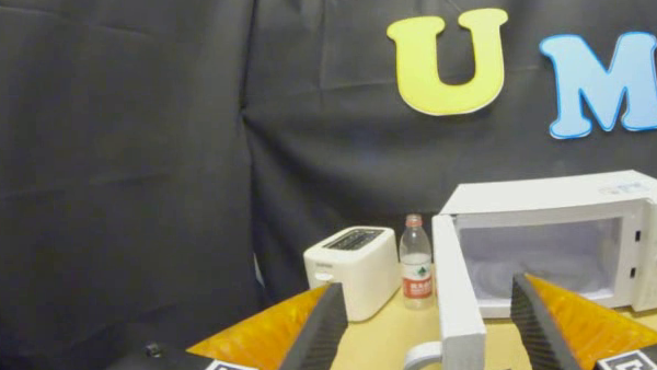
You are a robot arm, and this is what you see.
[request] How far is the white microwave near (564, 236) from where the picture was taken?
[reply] roughly 60.1 cm
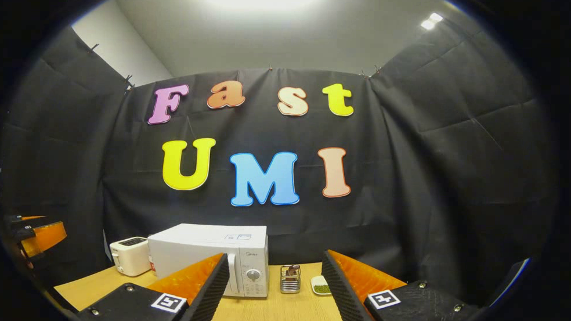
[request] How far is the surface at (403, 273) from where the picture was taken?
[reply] roughly 68.0 cm
